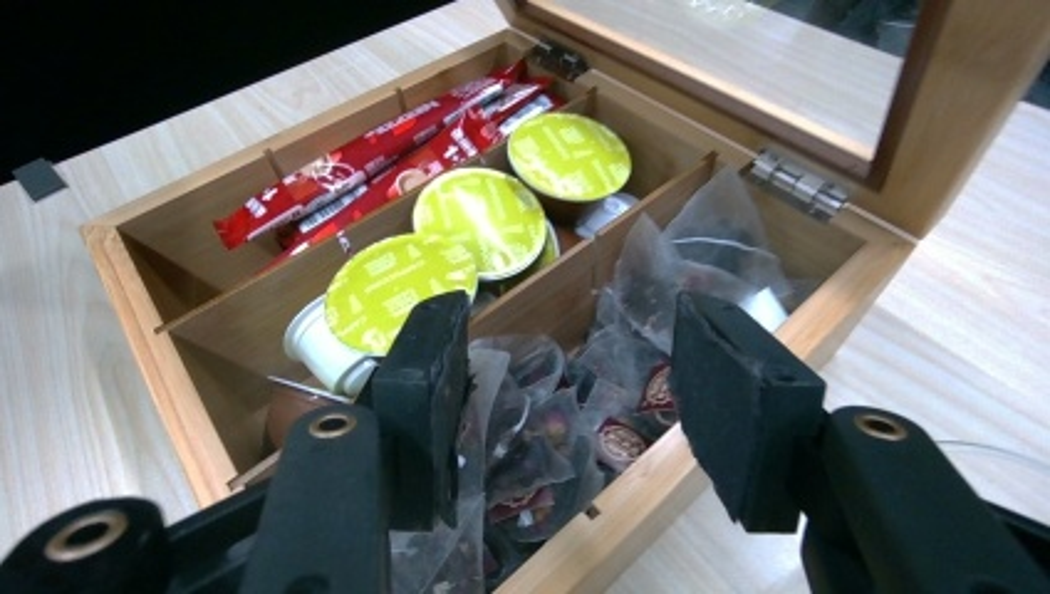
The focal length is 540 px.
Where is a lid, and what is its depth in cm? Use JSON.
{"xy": [414, 266], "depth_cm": 18.7}
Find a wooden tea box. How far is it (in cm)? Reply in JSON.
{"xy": [206, 310], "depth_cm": 19.0}
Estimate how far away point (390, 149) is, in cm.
23.4
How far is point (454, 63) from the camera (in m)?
0.281
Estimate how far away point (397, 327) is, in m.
0.171
